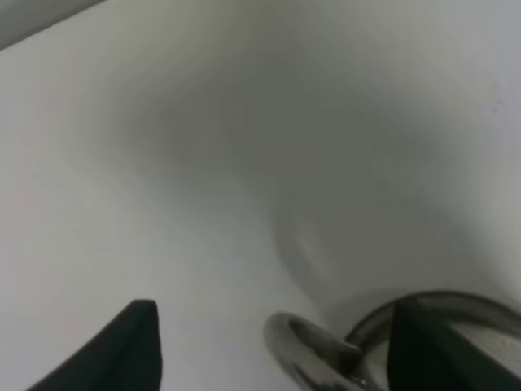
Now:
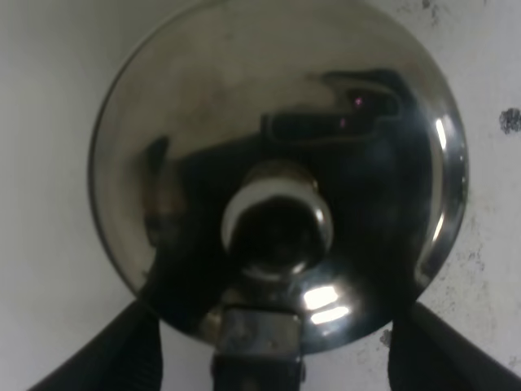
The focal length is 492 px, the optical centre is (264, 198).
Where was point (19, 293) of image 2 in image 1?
out of view
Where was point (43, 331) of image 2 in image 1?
out of view
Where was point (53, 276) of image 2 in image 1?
out of view
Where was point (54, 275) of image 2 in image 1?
out of view
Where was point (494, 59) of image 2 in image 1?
out of view
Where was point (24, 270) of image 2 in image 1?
out of view
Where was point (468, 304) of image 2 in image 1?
out of view
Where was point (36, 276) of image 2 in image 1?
out of view
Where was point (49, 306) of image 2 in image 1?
out of view
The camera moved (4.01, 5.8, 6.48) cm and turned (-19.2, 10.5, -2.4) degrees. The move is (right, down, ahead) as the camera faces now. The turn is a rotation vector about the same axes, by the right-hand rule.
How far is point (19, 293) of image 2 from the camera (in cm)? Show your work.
Match in image 1: out of view, so can't triangulate
Depth ≈ 20.4 cm
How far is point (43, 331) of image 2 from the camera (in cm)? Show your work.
Match in image 1: out of view, so can't triangulate
Depth ≈ 20.9 cm
